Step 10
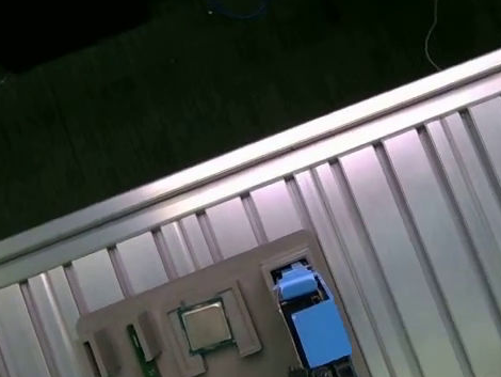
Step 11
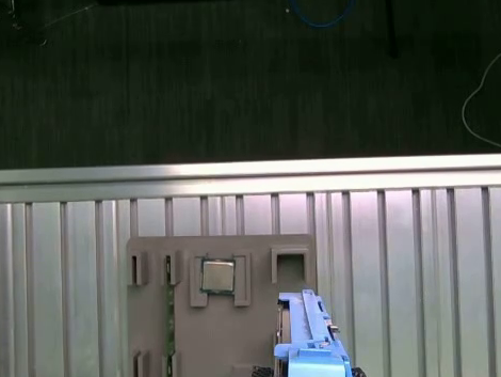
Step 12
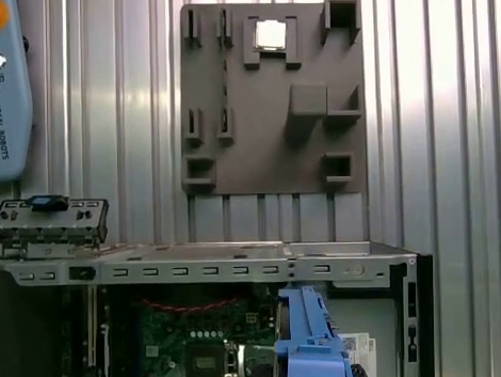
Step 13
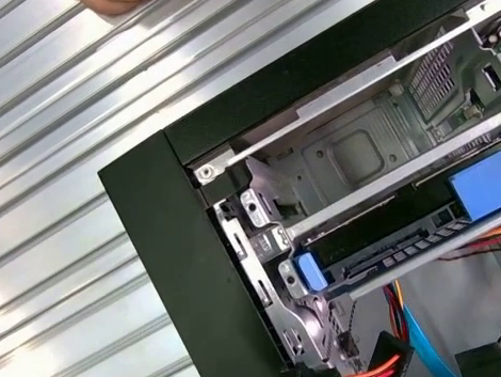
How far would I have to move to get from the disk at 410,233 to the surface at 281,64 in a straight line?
Roughly 8.9 centimeters.
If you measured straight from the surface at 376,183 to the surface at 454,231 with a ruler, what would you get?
Roughly 4.1 centimeters.
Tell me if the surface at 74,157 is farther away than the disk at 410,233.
Yep.
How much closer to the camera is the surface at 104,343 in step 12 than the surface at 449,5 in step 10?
76.9 centimeters.
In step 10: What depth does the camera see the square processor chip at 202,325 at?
Roughly 32.5 centimeters.
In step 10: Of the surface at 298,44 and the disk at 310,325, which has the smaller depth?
The disk at 310,325.
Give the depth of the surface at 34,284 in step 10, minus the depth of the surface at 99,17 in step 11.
-99.0 centimeters.
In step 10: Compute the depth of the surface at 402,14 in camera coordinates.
Roughly 117.0 centimeters.
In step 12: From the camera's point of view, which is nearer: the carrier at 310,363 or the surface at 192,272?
The carrier at 310,363.
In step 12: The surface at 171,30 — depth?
Roughly 49.9 centimeters.
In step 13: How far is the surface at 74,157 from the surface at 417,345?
Roughly 31.8 centimeters.
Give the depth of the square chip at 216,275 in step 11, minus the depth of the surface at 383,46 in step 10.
-71.0 centimeters.
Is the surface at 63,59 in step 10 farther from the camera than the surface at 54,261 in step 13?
Yep.
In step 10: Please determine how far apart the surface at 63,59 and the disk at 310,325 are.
Roughly 123.2 centimeters.
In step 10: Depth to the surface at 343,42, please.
Roughly 116.8 centimeters.
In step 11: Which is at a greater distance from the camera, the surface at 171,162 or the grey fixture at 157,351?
The surface at 171,162.
